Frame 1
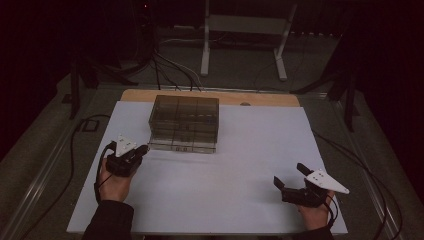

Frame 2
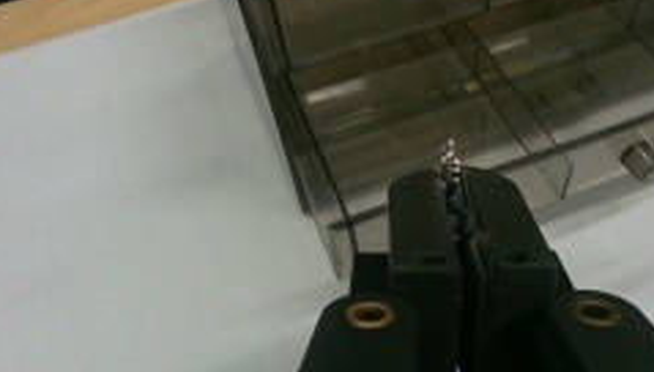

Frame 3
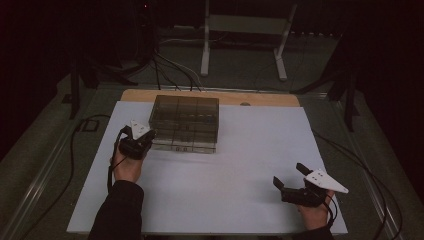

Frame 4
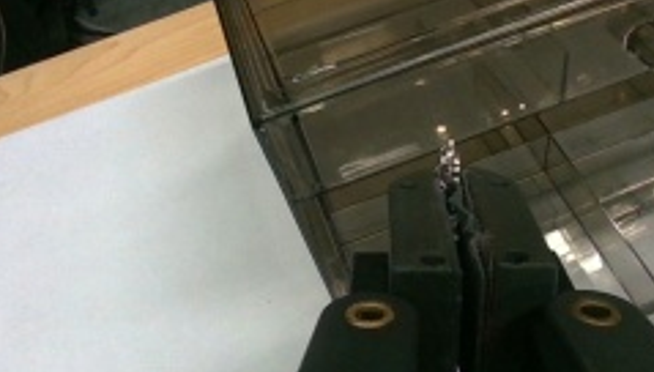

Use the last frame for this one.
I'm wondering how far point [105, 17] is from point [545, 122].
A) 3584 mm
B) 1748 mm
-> B
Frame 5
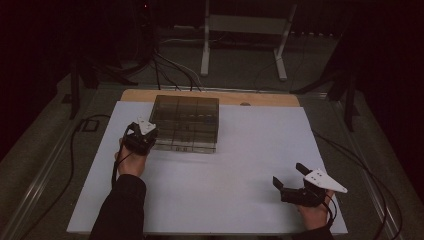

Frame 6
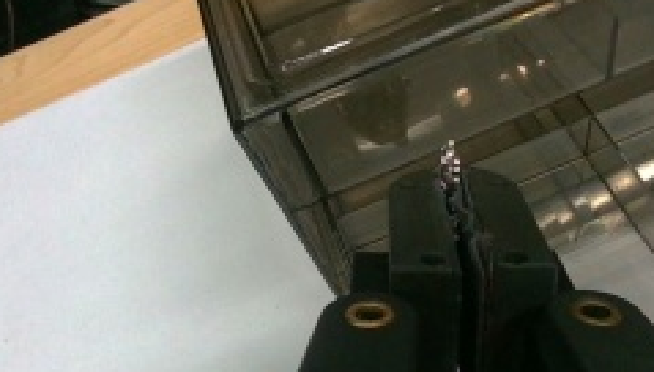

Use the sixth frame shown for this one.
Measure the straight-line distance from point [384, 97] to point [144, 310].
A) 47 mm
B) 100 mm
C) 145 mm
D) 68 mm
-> C
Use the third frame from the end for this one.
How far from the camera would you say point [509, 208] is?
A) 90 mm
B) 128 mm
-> A
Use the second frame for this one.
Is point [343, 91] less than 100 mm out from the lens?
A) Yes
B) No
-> B
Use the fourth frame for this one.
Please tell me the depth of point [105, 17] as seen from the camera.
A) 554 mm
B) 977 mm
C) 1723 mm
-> C
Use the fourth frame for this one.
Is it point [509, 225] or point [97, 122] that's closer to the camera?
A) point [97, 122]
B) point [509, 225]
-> B
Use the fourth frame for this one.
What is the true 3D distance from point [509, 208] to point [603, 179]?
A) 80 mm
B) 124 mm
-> B
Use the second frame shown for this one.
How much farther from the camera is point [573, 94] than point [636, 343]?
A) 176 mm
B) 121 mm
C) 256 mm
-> A
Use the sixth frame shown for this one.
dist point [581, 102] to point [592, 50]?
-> 19 mm.
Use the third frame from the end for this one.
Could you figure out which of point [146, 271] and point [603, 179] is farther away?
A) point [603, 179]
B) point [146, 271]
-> B
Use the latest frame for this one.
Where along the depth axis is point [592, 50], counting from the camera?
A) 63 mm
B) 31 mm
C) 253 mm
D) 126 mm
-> D
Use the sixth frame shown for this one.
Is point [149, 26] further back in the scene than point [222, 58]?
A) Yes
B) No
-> A
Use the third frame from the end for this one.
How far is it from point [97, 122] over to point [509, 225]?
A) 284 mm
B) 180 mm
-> A
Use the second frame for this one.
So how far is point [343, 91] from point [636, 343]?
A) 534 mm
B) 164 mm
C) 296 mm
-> B
